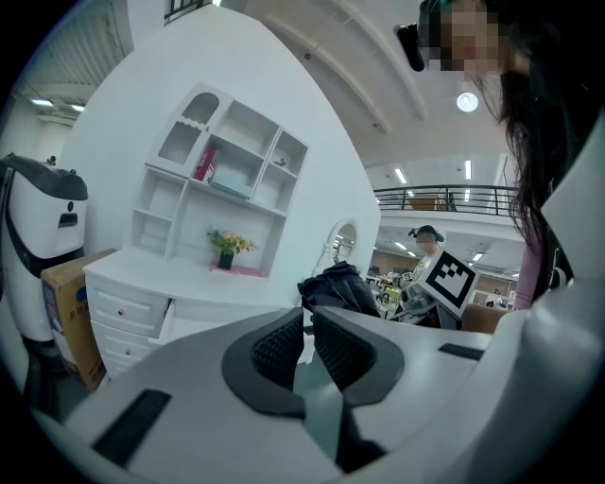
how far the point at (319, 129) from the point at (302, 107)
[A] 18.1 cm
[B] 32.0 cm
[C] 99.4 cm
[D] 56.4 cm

[B] 32.0 cm

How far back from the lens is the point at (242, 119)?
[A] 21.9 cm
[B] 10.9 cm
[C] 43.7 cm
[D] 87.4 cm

[D] 87.4 cm

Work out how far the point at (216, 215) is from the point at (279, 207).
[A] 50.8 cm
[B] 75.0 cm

[A] 50.8 cm

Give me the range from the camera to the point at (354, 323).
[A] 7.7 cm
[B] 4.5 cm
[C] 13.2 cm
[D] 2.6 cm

[A] 7.7 cm

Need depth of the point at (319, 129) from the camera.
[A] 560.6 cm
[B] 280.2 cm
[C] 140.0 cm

[C] 140.0 cm

